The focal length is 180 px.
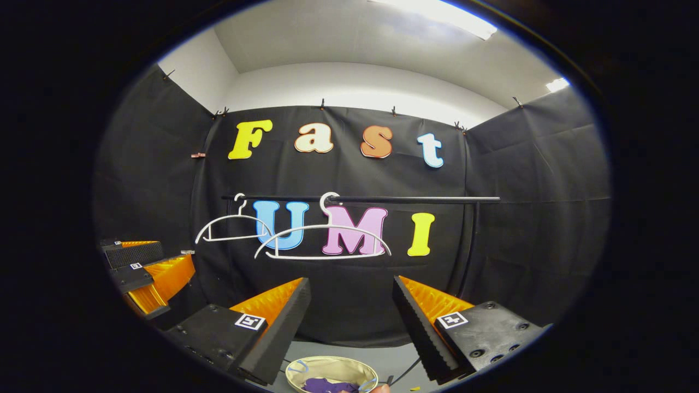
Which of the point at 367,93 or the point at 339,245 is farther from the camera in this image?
the point at 367,93

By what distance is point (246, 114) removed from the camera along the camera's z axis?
3.089 ft

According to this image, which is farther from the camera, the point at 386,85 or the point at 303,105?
the point at 386,85

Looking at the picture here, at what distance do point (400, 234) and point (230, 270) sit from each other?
1.078m

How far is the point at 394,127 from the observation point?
1.060m

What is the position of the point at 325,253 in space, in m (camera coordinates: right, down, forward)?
(-0.138, 0.327, 0.910)

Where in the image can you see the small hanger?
(229,226)

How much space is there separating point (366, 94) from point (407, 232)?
4.356 ft

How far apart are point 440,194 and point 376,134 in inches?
23.94

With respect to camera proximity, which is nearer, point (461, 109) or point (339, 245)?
point (339, 245)

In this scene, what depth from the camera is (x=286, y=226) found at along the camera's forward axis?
91.0 cm

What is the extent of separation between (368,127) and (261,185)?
782 mm

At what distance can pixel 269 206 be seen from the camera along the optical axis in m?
0.914

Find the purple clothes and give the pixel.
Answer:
(327, 385)

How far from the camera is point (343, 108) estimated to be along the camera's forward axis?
3.436ft

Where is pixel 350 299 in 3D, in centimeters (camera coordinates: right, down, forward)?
(-0.1, 67.9, 90.8)

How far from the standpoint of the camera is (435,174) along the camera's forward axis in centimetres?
104.7

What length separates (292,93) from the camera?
1165 millimetres

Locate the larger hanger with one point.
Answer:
[323,239]

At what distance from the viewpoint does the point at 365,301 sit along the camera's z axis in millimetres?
913
